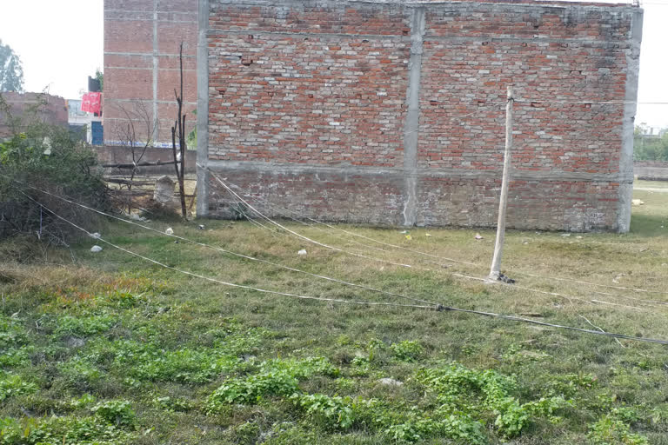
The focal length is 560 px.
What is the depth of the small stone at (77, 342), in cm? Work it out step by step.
Edge pixels: (66, 341), (85, 343)
Physical size ≈ 15.3 cm
Size in the image = √((85 - 66)² + (343 - 341)²) = 19 px
Distance = focal length · physical size / size in the image = 560 · 15.3 / 19 = 450.9 cm
